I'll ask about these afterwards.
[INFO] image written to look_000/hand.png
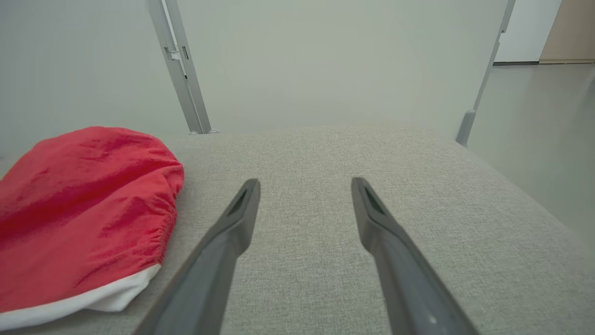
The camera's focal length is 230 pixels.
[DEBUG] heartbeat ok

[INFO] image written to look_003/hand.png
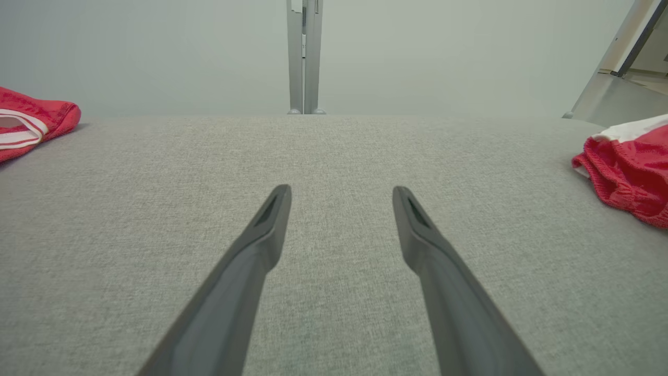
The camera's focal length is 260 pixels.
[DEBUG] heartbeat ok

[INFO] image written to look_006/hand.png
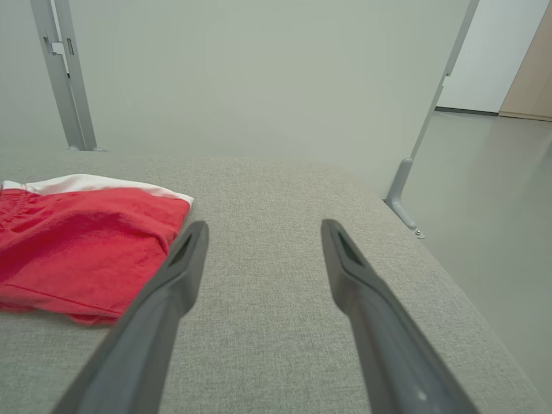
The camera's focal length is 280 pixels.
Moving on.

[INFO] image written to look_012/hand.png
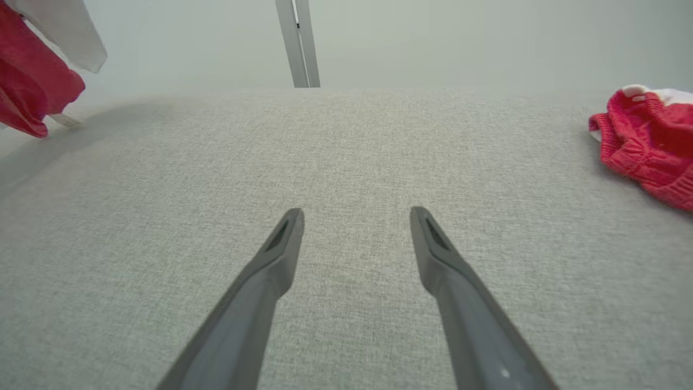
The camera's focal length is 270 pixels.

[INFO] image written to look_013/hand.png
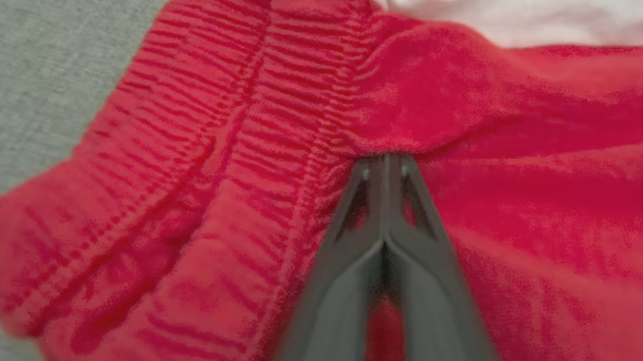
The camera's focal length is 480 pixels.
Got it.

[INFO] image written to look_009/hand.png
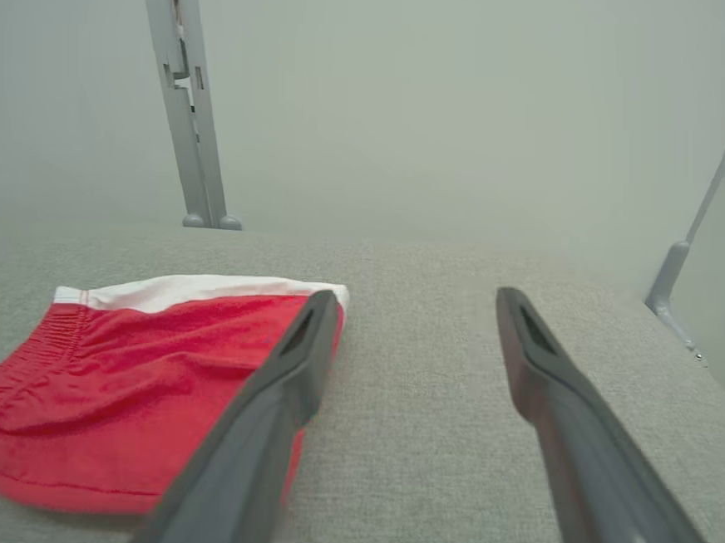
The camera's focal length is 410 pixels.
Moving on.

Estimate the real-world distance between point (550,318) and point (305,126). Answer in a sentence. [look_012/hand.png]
The distance from point (550,318) to point (305,126) is 25 centimeters.

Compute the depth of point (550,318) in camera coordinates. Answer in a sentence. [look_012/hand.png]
The depth at point (550,318) is 13 centimeters.

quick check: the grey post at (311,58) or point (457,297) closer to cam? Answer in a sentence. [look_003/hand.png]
From the camera's viewpoint, the closer of the grey post at (311,58) and point (457,297) is point (457,297).

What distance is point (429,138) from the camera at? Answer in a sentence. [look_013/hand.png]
Point (429,138) has a depth from the camera of 11 centimeters.

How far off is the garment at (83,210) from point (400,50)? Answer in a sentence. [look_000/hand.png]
Taking depth into account, point (400,50) and the garment at (83,210) are 83 centimeters apart.

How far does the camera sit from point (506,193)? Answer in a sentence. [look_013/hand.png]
The camera sees point (506,193) at a depth of 11 centimeters.

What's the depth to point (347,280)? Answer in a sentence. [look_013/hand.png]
The z-distance from the camera to point (347,280) is 7 centimeters.

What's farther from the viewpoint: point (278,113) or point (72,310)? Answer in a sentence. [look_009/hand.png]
In terms of distance to the camera, between point (278,113) and point (72,310) the larger belongs to point (278,113).

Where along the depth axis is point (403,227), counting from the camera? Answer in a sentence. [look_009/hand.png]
Point (403,227) is at a depth of 82 centimeters.

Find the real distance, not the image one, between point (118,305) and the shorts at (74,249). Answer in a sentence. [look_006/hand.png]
As the crow flies, point (118,305) to the shorts at (74,249) is 6 centimeters.

